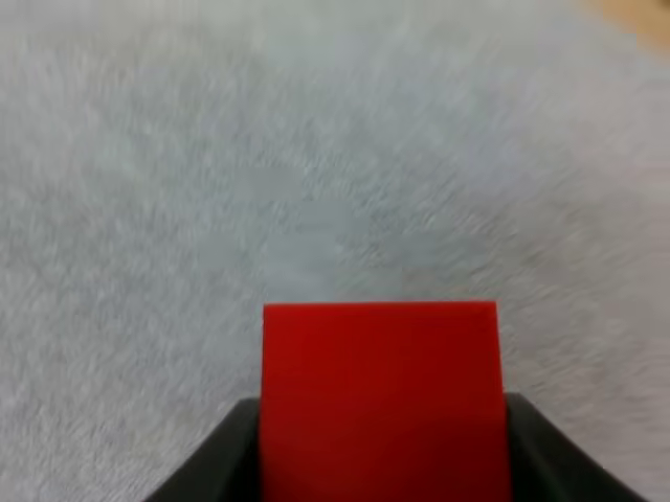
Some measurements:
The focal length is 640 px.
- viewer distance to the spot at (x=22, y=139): 33.1 centimetres
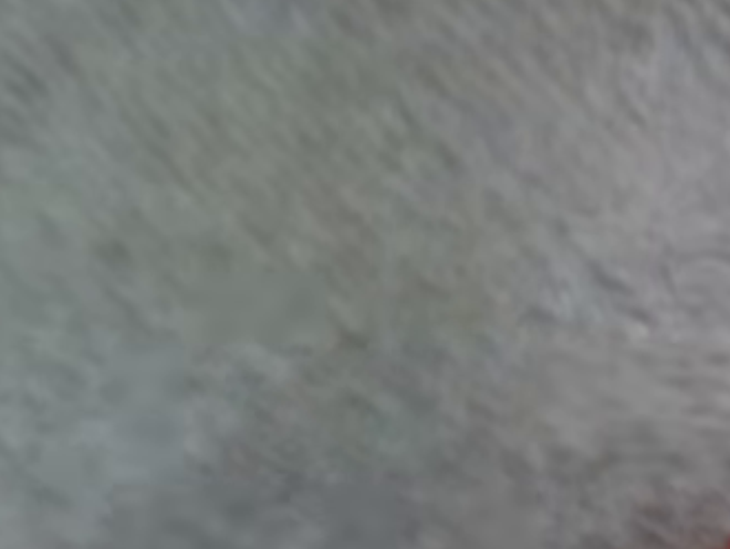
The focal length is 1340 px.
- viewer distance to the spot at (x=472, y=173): 13.7 centimetres
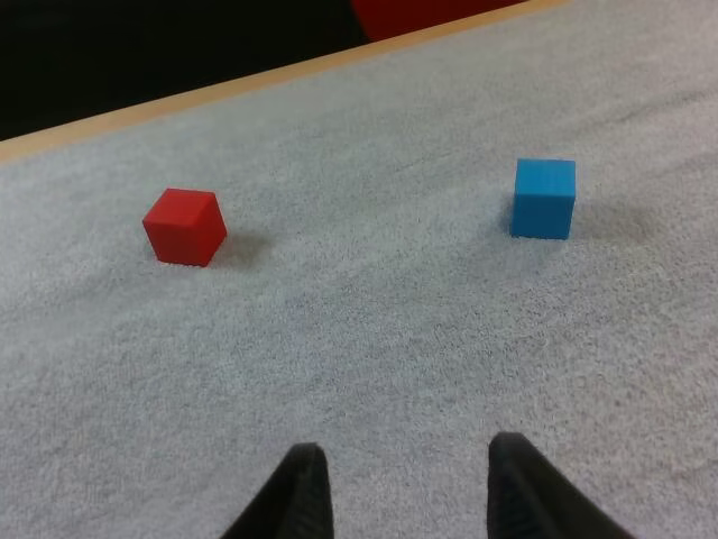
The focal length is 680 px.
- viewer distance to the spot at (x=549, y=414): 38.0 centimetres
